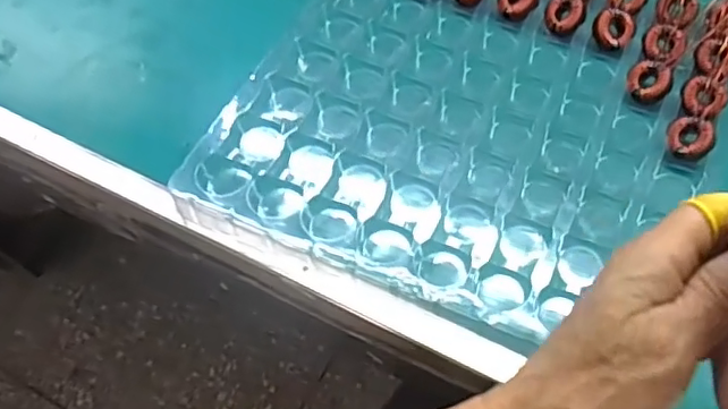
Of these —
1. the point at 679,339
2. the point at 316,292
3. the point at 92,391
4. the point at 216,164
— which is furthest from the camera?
the point at 92,391

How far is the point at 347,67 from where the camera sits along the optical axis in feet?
1.397

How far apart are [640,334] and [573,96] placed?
0.749 feet

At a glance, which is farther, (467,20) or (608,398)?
(467,20)

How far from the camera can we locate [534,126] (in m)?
0.393

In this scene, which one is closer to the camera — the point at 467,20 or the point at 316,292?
the point at 316,292

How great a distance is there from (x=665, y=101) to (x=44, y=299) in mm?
1099

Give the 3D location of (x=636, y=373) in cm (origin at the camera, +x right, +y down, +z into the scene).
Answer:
(9.4, 5.8, 21.0)

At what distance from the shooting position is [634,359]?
21.1 cm

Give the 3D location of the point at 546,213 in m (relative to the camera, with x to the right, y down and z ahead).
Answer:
(0.105, 0.005, 0.362)

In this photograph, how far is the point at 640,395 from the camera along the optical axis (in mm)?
210

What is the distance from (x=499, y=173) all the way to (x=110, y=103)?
253mm

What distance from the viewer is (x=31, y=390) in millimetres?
1106

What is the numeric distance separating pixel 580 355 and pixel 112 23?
15.70 inches

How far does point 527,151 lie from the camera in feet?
1.258

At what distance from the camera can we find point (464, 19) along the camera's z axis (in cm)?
43.9

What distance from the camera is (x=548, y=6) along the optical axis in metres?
0.427

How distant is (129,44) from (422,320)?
0.909ft

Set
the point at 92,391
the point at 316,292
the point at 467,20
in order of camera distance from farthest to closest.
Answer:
the point at 92,391 → the point at 467,20 → the point at 316,292

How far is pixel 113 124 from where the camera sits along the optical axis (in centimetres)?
43.7

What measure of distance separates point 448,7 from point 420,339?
8.97 inches

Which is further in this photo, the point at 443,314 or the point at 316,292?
the point at 316,292

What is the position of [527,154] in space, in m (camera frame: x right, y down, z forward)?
(0.100, -0.030, 0.383)
